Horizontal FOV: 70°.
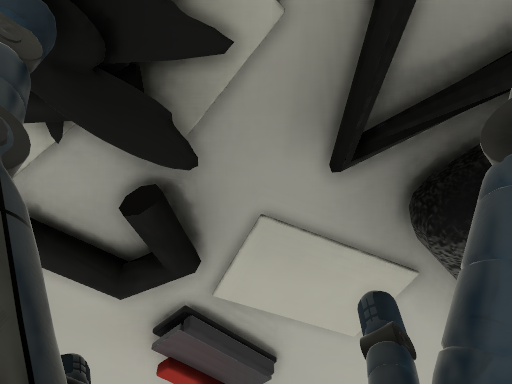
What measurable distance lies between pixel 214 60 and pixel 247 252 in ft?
0.358

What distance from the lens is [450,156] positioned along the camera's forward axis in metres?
0.183

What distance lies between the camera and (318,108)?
16.7 cm

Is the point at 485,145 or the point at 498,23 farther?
the point at 498,23

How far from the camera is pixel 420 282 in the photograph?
0.236 m

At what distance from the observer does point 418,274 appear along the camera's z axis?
0.228 m

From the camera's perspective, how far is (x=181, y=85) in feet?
0.514

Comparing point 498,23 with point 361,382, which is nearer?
point 498,23

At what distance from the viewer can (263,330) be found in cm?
26.1

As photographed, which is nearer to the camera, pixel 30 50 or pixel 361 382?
pixel 30 50

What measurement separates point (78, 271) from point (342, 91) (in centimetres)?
16.2

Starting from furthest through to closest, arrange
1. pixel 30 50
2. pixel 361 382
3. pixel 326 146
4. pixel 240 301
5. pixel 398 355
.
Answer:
pixel 361 382, pixel 240 301, pixel 326 146, pixel 398 355, pixel 30 50

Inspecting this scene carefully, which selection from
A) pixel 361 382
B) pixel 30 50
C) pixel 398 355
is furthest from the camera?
pixel 361 382

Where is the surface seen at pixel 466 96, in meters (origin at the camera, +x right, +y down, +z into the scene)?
(0.084, -0.038, 0.146)

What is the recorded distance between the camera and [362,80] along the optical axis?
139 mm

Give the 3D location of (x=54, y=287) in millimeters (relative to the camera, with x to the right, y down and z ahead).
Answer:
(-126, 60, 230)

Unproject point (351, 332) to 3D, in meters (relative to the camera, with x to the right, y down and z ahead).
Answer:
(0.067, 0.099, 0.259)

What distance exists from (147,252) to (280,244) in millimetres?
78

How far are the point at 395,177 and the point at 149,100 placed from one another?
126 millimetres

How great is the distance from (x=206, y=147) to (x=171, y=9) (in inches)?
2.62

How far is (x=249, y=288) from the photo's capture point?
0.231 m

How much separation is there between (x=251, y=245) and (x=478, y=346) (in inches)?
6.62

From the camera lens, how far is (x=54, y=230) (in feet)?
0.644
